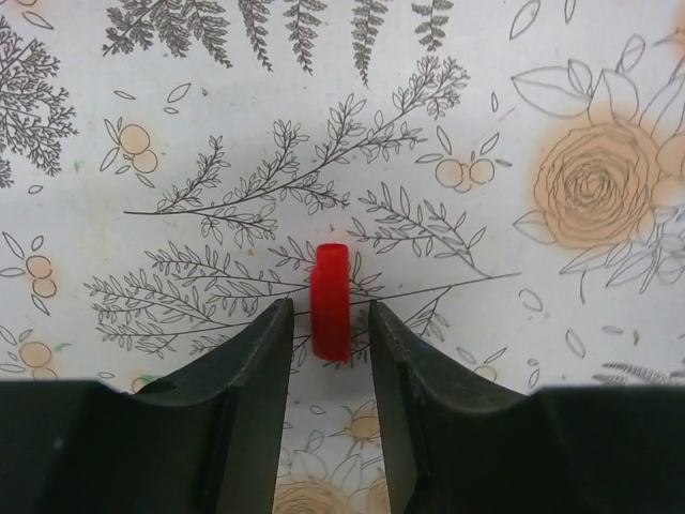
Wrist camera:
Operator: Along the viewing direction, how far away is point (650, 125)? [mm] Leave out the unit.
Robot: 131
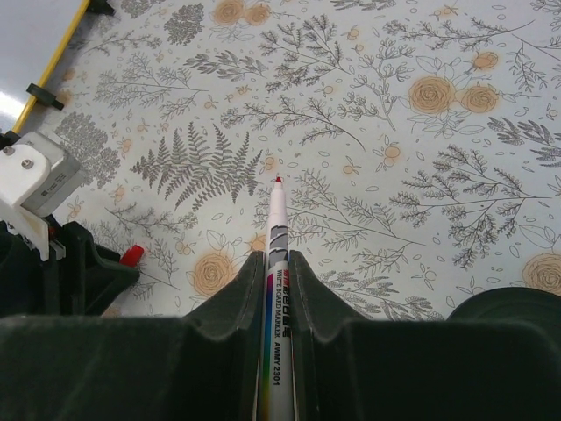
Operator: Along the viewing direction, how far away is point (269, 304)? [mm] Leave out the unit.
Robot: 117
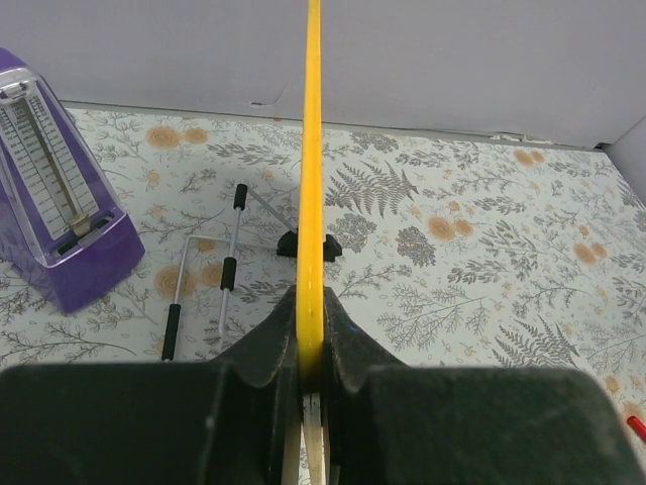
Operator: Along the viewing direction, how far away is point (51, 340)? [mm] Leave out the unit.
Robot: 340
